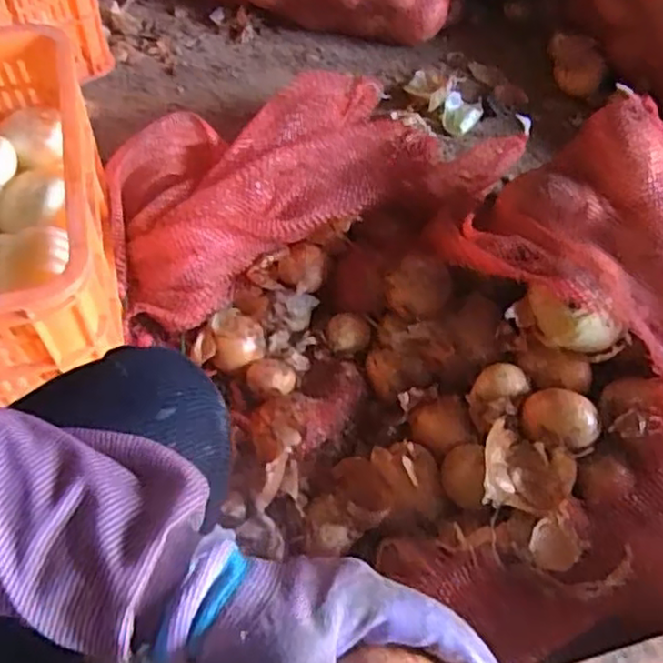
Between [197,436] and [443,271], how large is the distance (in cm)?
42.8

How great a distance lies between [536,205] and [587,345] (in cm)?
15.8

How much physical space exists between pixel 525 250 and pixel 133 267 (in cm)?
42.3

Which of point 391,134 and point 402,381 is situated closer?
point 402,381

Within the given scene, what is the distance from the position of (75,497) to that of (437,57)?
101.1 cm

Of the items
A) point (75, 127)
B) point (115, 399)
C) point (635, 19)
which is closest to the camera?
point (115, 399)

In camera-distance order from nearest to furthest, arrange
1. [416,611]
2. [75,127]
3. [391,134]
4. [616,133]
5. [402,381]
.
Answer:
[416,611]
[75,127]
[616,133]
[402,381]
[391,134]

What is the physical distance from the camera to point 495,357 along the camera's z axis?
2.392 ft

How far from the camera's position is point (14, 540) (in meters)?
0.304

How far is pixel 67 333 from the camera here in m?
0.555

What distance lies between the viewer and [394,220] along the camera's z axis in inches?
31.98

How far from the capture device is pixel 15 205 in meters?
0.653

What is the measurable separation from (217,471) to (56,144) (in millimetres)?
447

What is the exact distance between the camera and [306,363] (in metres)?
0.783

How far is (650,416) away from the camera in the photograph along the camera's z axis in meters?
0.633

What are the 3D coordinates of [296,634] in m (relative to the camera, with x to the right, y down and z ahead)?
(-0.014, 0.121, 0.294)

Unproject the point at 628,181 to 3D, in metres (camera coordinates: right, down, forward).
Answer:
(0.300, -0.153, 0.663)

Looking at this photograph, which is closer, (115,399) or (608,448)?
(115,399)

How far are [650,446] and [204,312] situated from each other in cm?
46.9

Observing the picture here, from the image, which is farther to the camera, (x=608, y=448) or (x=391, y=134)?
(x=391, y=134)

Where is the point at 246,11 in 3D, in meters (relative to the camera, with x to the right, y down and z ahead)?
(-0.147, -0.550, 1.092)

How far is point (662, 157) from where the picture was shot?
66.9cm

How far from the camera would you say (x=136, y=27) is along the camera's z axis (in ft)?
3.411
